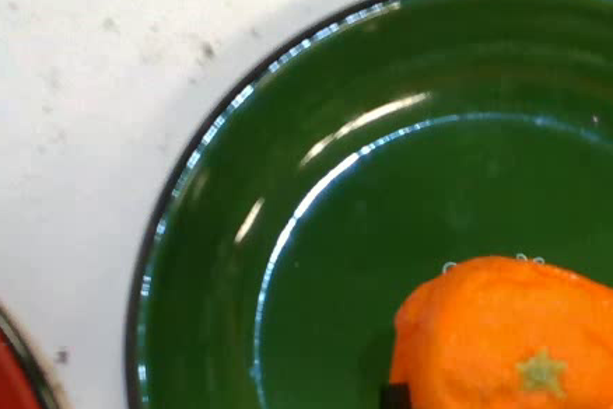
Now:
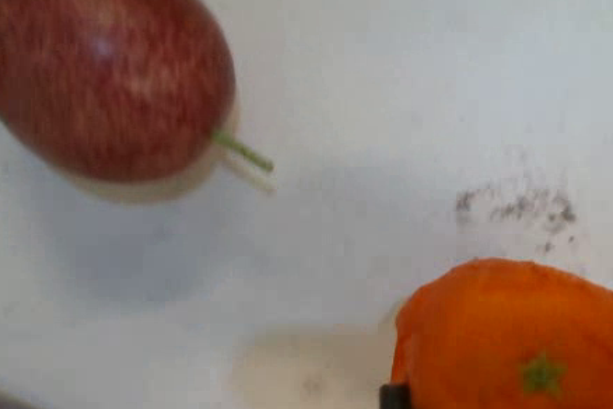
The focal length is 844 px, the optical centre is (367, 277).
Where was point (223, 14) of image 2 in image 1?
out of view
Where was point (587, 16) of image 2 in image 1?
out of view
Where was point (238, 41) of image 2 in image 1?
out of view
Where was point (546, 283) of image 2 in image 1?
moved
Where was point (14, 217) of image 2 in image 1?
out of view
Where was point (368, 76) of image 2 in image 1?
out of view
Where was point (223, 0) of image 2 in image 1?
out of view
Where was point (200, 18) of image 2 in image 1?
out of view
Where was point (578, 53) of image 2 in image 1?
out of view
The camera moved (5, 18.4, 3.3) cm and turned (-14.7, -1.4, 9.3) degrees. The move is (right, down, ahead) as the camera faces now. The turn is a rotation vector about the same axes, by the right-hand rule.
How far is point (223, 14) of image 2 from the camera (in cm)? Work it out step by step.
In image 1: out of view, so can't triangulate
Depth: about 25.5 cm
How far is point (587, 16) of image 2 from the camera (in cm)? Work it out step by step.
In image 1: out of view, so can't triangulate
Depth: about 24.8 cm
